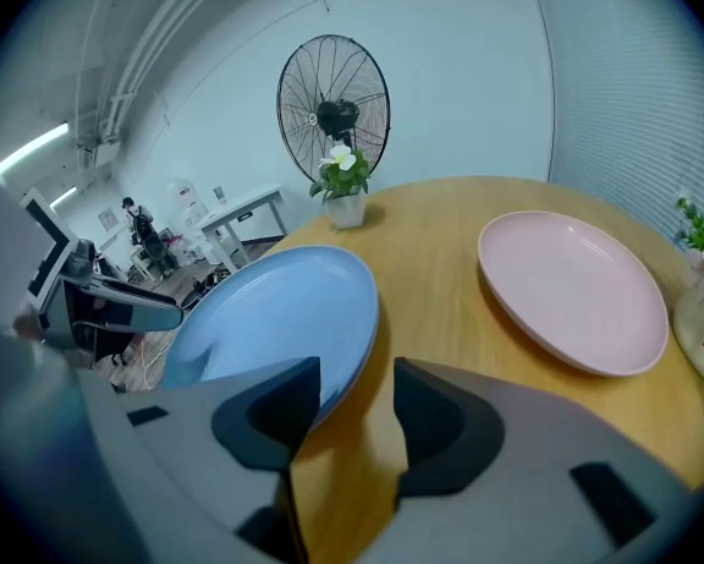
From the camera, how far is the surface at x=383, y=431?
11.4 cm.
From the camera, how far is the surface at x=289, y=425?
7.0 cm.
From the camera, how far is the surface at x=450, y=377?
7.1 cm.
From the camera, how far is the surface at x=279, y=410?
6.4 cm.
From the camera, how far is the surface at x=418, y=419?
7.3 cm.
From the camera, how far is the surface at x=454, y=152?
100.2 cm.
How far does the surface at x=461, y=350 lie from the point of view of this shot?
14.1 cm.
